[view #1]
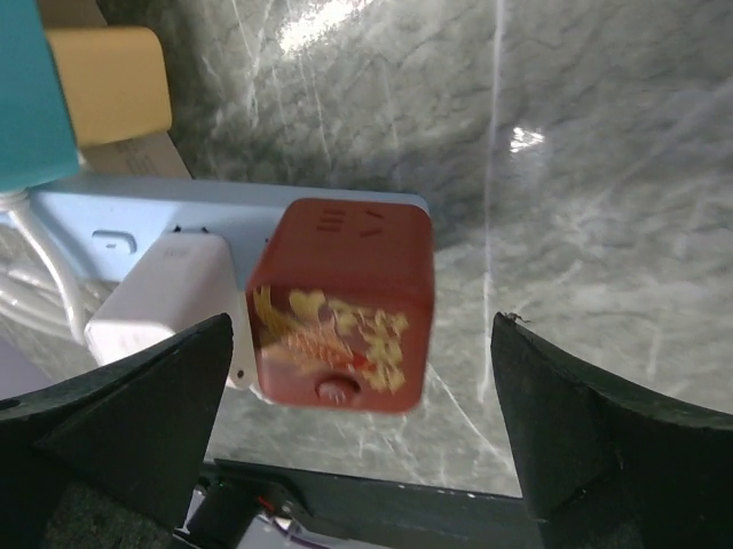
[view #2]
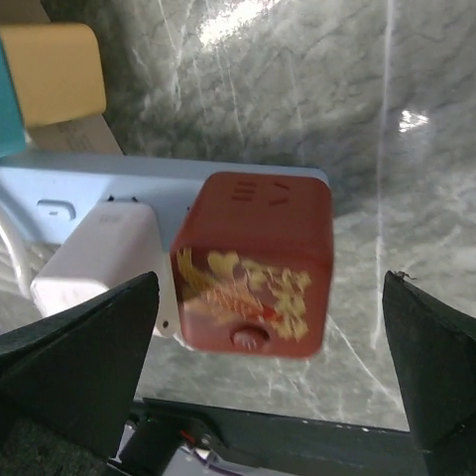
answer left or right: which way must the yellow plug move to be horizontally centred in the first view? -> right
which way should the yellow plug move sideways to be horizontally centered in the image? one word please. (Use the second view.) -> right
